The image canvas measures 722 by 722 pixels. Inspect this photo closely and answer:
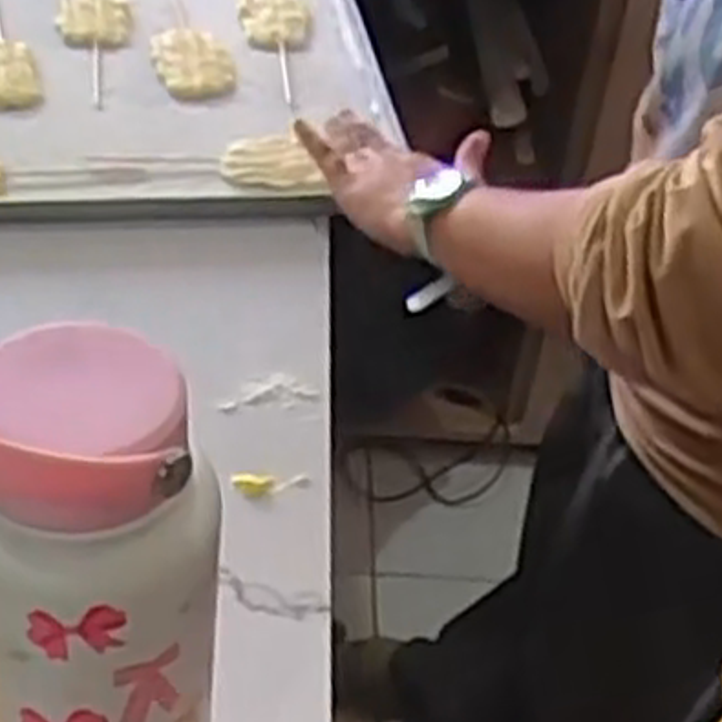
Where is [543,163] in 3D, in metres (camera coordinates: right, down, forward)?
(0.232, -0.252, 1.818)

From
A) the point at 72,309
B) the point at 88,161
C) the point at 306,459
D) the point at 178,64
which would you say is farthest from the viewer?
the point at 178,64

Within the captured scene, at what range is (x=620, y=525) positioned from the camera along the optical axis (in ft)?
2.982

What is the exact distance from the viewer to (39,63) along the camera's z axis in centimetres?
102.7

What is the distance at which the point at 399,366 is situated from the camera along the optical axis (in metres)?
1.995

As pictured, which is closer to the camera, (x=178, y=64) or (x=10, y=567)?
(x=10, y=567)

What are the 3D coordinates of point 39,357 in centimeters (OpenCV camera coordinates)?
(-9.8, -0.1, 40.4)

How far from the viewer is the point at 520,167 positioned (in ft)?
5.931

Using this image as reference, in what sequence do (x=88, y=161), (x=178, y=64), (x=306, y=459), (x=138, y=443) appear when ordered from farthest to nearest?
(x=178, y=64)
(x=88, y=161)
(x=306, y=459)
(x=138, y=443)

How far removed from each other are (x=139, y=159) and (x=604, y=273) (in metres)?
0.408

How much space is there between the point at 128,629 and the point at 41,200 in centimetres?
53.0

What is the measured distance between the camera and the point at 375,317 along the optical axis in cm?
200.0

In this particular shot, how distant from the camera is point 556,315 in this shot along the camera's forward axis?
0.818 metres

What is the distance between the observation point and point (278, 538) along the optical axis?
67.8 cm

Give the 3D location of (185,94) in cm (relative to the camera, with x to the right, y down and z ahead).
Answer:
(-13.3, -19.9, 102.8)

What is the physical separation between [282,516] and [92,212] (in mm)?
288

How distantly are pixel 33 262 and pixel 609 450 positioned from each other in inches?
16.07

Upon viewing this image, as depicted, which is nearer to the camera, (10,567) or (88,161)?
(10,567)

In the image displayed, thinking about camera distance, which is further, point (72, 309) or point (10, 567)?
point (72, 309)

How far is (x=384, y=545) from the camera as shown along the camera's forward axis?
6.074ft

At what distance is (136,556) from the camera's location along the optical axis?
15.61 inches

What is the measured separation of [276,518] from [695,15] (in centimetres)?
35.1

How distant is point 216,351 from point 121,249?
10.5 cm
